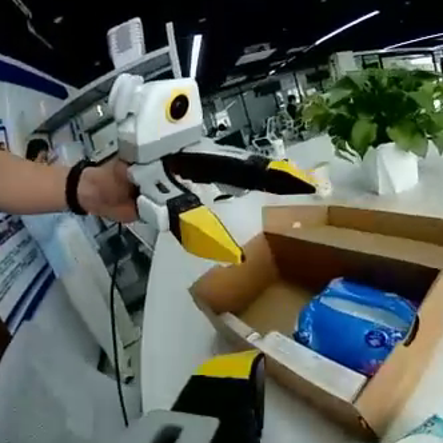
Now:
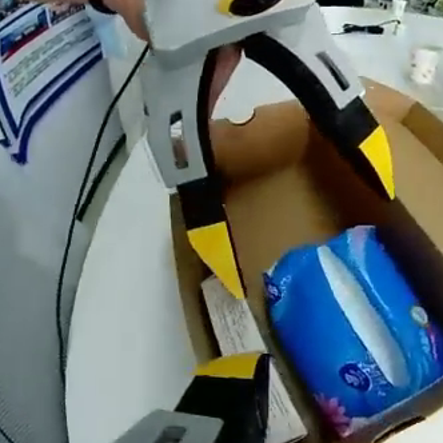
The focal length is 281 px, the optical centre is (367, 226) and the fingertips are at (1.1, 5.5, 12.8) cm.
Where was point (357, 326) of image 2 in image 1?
[362, 316]
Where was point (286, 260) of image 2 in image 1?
[302, 314]
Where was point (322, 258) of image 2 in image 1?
[321, 300]
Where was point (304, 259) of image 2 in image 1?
[312, 307]
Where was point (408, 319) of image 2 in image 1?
[386, 298]
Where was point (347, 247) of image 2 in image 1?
[332, 289]
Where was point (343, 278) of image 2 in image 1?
[339, 302]
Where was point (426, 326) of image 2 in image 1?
[397, 296]
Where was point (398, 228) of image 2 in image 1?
[354, 267]
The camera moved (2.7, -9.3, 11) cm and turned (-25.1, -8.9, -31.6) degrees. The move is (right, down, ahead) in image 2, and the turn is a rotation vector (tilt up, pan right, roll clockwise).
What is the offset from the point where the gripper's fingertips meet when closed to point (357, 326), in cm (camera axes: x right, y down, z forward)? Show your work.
Same point in image 1: (362, 316)
Lens distortion: small
Without the rotation = (362, 316) rotated by (25.1, 8.9, 31.6) degrees = (392, 192)
Shift in y = 192 - 326 = -134 px
Pixels from centre = 192 - 226 = -34 px
Depth = (focal length * move down - pixels from centre * move ahead) / shift = (281 * (-9.3) - (-34) * 11) / (-134) = (-2613.3 - (-374)) / (-134) = -2239.3 / (-134) = 16.7 cm
Right of the camera ~ -0.6 cm
Down from the camera ~ 6.2 cm
Offset = (right, down, depth) - fingertips = (-0.6, 6.2, 16.7) - (1.1, 5.5, 12.8) = (-1.7, 0.7, 3.9) cm
Between the fingers? no
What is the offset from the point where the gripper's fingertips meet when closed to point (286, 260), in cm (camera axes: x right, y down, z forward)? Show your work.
Same point in image 1: (302, 314)
Lens distortion: small
Without the rotation = (302, 314) rotated by (25.1, 8.9, 31.6) degrees = (344, 160)
Shift in y = 160 - 260 = -100 px
Pixels from centre = 160 - 226 = -66 px
Depth = (focal length * move down - pixels from centre * move ahead) / shift = (281 * (-9.3) - (-66) * 11) / (-100) = (-2613.3 - (-726)) / (-100) = -1887.3 / (-100) = 18.9 cm
Right of the camera ~ -5.6 cm
Down from the camera ~ 2.4 cm
Offset = (right, down, depth) - fingertips = (-5.6, 2.4, 18.9) - (1.1, 5.5, 12.8) = (-6.7, -3.1, 6.1) cm
Between the fingers? no
